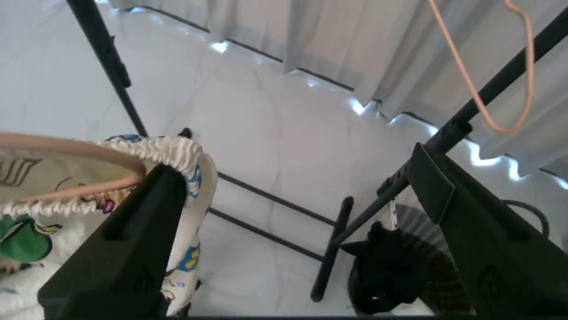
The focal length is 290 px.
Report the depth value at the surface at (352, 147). Approximately 1.295 meters
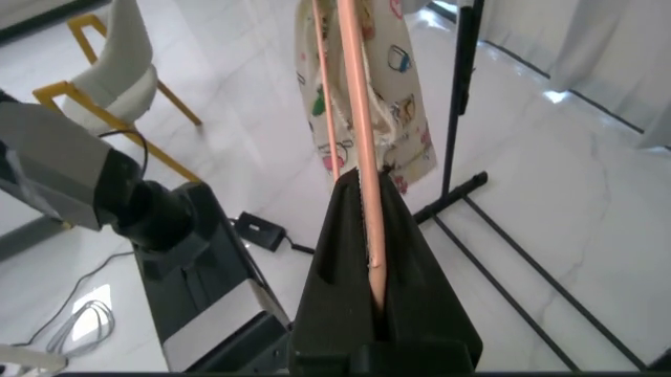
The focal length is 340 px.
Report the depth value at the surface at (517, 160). Approximately 1.322 meters
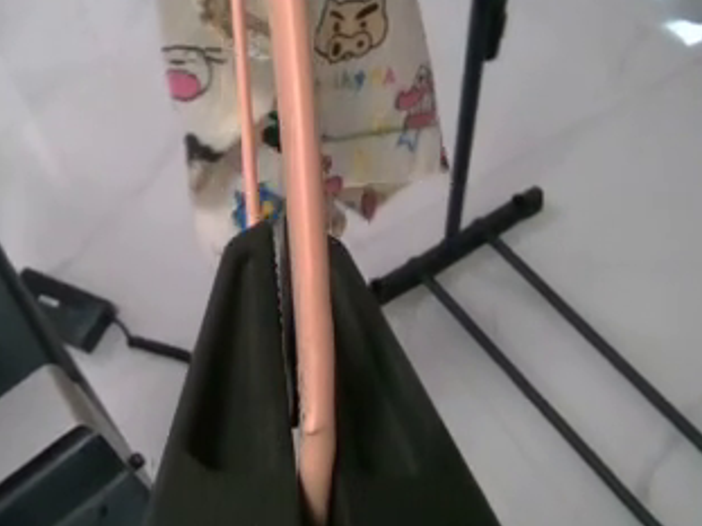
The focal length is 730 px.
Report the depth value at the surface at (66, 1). Approximately 1.784 meters
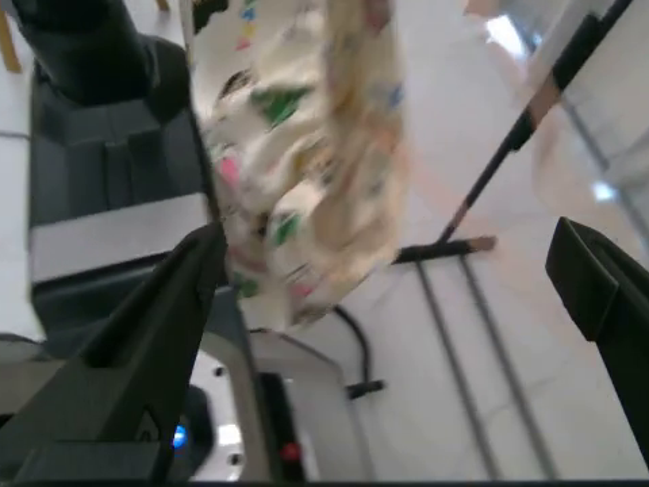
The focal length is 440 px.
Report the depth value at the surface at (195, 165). Approximately 0.401 meters
